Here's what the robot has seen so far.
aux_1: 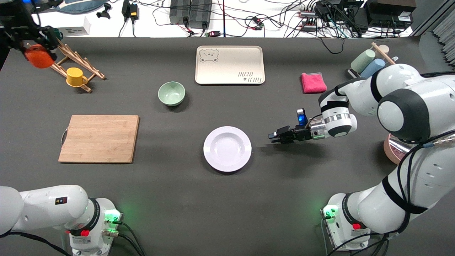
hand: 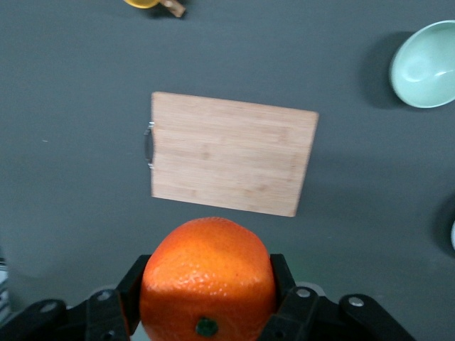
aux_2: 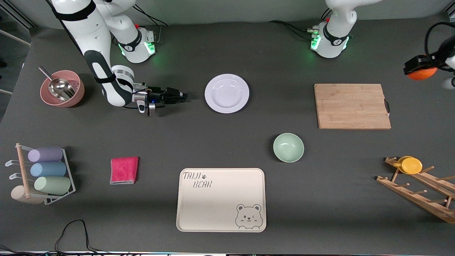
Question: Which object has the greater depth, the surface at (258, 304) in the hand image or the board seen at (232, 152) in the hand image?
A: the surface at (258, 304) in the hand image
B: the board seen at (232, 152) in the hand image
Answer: B: the board seen at (232, 152) in the hand image

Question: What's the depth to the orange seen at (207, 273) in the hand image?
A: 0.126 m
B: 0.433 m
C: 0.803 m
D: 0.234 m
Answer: A: 0.126 m

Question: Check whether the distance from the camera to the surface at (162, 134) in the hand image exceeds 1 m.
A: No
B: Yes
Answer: A: No

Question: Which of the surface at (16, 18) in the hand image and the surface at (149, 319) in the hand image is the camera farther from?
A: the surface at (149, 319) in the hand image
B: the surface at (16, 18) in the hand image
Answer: B: the surface at (16, 18) in the hand image

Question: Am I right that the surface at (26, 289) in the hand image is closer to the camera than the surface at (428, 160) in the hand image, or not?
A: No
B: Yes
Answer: A: No

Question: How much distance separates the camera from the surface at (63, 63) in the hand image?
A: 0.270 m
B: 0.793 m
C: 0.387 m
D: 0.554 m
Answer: D: 0.554 m

